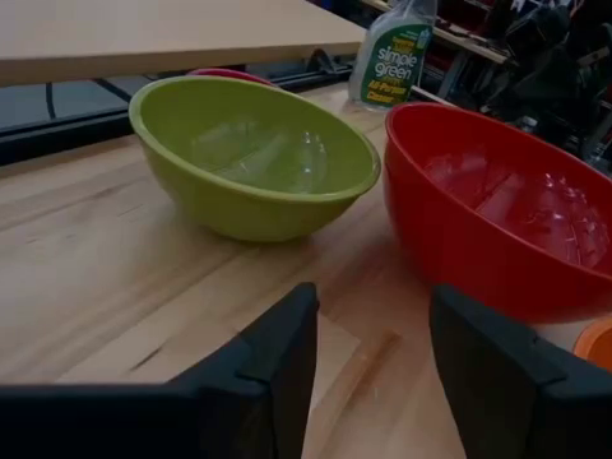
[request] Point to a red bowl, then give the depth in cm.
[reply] (533, 209), 40.1 cm
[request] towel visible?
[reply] no
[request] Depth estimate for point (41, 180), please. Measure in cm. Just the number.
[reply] 32.8
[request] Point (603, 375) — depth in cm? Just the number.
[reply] 5.8
